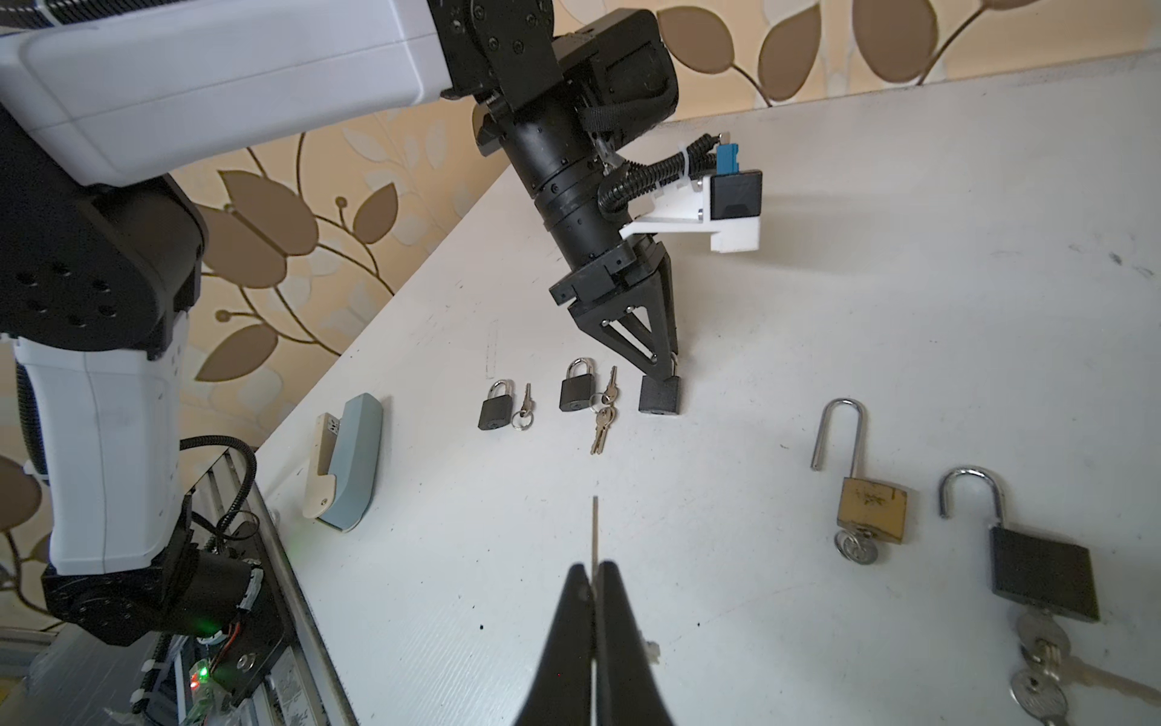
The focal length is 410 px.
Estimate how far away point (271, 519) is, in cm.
48.4
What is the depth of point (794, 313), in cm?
33.0
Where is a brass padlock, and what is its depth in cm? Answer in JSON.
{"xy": [872, 503], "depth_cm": 22.5}
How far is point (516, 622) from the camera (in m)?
0.286
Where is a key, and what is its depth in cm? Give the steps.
Location: (606, 417)
Opposite edges: (591, 453), (610, 405)
Span in the image = sqrt((610 - 591)^2 + (453 - 405)^2) = 52 px
Real span: about 4.1 cm
Distance from the camera = focal length * real span / span in the image = 410 * 4.1 / 52 = 32.3 cm
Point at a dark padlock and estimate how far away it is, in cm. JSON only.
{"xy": [497, 404], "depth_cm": 40.8}
